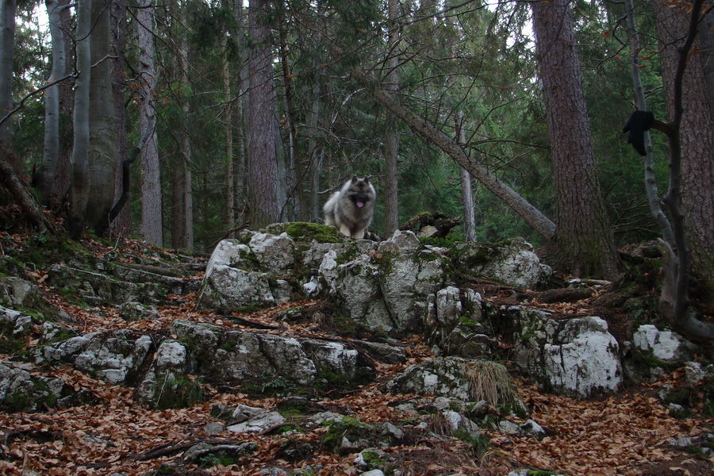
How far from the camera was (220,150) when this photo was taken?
20.0m

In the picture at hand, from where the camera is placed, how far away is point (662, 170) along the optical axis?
433 inches

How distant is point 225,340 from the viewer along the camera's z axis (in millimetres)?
5863

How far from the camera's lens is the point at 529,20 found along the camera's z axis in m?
10.5

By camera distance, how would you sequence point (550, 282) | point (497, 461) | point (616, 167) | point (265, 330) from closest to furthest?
point (497, 461) → point (265, 330) → point (550, 282) → point (616, 167)

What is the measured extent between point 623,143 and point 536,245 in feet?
13.8

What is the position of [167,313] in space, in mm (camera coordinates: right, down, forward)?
(-2672, 1070, 7227)

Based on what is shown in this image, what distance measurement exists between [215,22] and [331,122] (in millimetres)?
3917

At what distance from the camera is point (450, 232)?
459 inches

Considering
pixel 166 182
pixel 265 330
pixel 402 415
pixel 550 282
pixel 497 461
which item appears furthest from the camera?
pixel 166 182

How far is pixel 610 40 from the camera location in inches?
539

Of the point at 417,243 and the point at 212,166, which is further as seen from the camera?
the point at 212,166

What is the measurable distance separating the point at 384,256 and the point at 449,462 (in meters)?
4.01

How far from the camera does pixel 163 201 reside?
78.1 ft

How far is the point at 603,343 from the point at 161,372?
4.77m

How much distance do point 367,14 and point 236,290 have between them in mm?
5922

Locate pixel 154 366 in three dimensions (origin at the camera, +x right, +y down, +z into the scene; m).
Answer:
(-2.14, 1.36, 5.41)

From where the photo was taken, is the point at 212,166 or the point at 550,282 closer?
the point at 550,282

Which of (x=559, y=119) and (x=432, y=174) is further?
(x=432, y=174)

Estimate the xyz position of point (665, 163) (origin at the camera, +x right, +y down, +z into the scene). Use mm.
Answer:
(6546, -1575, 10867)

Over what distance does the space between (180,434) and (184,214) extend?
15.2m

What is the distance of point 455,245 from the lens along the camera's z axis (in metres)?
8.61

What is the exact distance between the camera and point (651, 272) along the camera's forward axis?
6.23m
